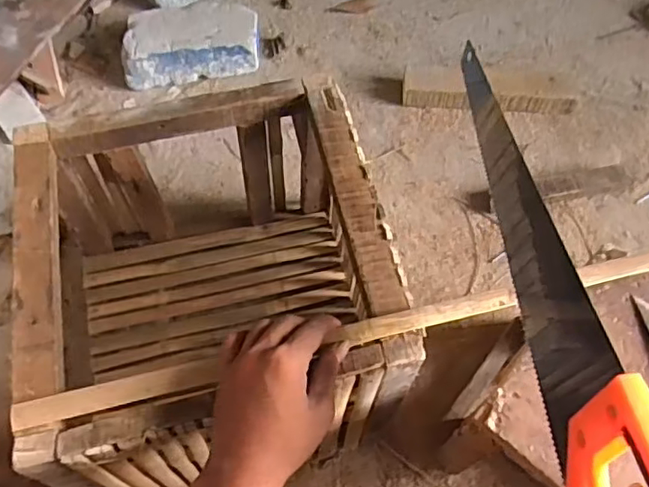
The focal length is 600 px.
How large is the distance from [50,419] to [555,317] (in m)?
0.402

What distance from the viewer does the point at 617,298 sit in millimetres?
542

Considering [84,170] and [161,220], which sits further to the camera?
[161,220]

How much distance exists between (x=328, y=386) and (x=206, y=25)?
0.697m

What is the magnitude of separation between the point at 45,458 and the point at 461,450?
17.52 inches

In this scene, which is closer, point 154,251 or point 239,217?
point 154,251

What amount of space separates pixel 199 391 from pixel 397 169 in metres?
0.528

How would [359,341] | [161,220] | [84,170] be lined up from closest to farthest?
[359,341] < [84,170] < [161,220]

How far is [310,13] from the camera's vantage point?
1.047 m

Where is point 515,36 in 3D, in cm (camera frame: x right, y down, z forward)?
(32.9, -35.6, 102.2)

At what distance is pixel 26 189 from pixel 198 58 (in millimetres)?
467

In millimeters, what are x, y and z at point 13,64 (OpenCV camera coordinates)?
(-472, -272, 921)

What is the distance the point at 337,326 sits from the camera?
47.1 centimetres

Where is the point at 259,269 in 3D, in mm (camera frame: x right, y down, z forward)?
(-84, 33, 778)

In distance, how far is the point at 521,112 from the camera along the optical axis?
36.68 inches

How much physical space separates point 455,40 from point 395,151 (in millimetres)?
256

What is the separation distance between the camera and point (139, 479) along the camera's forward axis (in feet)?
1.652

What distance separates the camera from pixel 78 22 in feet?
3.346

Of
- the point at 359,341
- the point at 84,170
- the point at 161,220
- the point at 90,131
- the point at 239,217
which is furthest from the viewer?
the point at 239,217

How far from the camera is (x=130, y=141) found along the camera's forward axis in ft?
1.943

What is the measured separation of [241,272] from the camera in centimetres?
77.1

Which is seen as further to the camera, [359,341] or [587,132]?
[587,132]

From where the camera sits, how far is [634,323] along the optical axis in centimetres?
52.7
